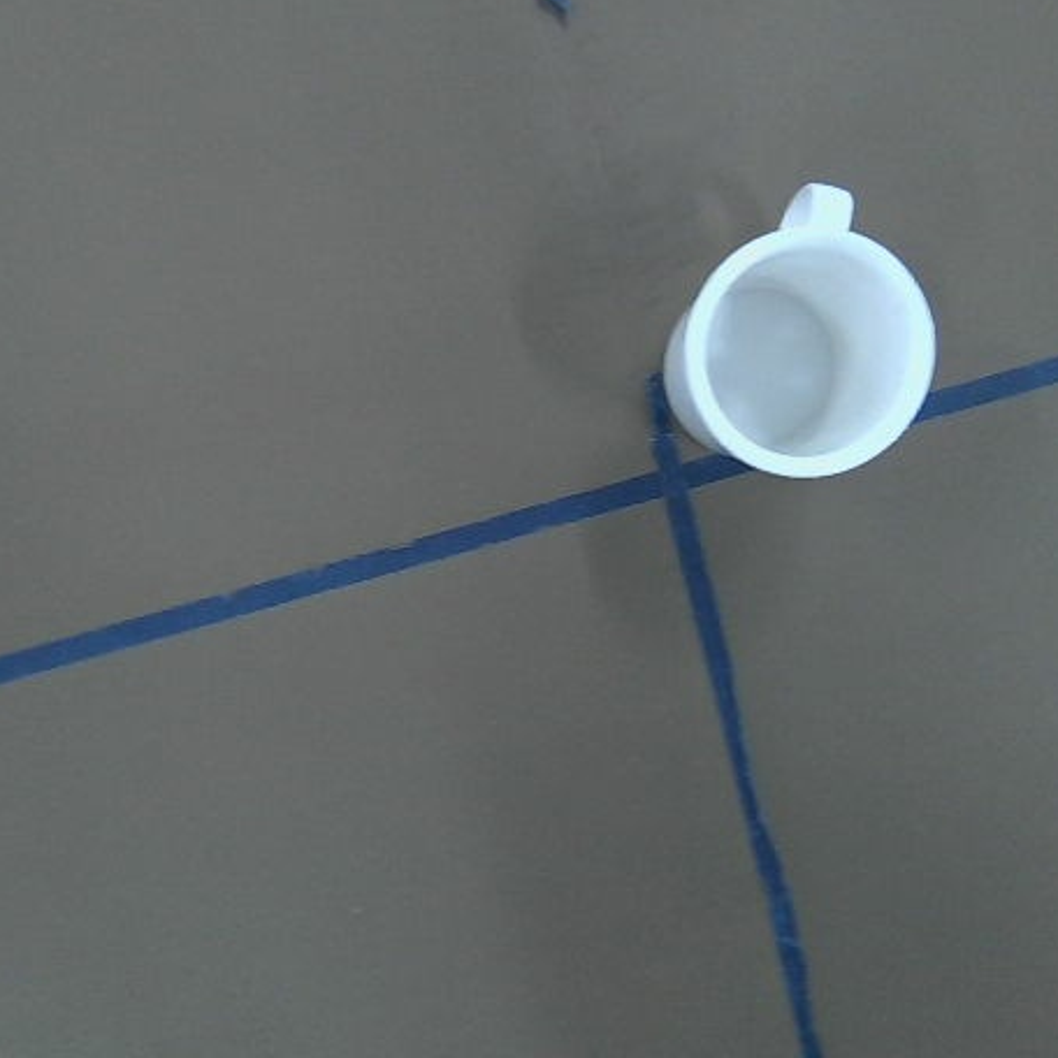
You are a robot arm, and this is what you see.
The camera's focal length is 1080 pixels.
**Question:** open gripper how much for the cup, in metres? Format: JSON
**Answer:** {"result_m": 0.080}

**Question:** what is distance of the cup to the camera
Answer in metres. Format: JSON
**Answer:** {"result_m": 0.391}

